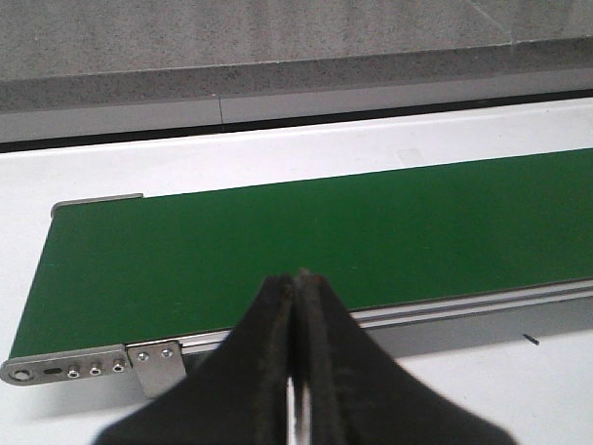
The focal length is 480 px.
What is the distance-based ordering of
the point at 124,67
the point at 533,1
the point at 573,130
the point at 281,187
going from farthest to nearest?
the point at 533,1, the point at 573,130, the point at 124,67, the point at 281,187

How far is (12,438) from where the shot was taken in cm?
35.0

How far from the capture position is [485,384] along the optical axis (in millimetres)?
380

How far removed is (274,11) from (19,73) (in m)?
0.34

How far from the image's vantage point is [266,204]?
1.403 feet

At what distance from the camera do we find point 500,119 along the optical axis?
2.135ft

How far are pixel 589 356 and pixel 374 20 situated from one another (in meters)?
0.48

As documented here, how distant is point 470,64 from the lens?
2.000ft

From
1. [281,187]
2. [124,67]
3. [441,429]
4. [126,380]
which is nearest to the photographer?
[441,429]

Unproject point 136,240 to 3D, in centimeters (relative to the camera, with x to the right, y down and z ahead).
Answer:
(-13.2, 1.5, 39.6)

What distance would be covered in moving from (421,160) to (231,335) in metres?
0.53

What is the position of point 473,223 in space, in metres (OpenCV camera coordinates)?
(0.149, 0.001, 0.406)

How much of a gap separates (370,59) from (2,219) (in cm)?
45.4

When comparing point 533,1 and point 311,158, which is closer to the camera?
point 311,158

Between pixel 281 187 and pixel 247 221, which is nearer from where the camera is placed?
pixel 247 221

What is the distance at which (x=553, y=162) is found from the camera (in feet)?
1.51

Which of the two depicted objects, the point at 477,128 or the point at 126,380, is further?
the point at 477,128

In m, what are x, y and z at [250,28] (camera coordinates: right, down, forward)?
(-0.062, -0.261, 0.633)

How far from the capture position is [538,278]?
14.34 inches

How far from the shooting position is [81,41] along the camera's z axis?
0.60m

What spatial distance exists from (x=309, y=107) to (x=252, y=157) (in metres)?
0.11

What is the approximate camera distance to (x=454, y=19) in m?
0.66

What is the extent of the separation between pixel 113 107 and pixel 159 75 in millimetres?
76
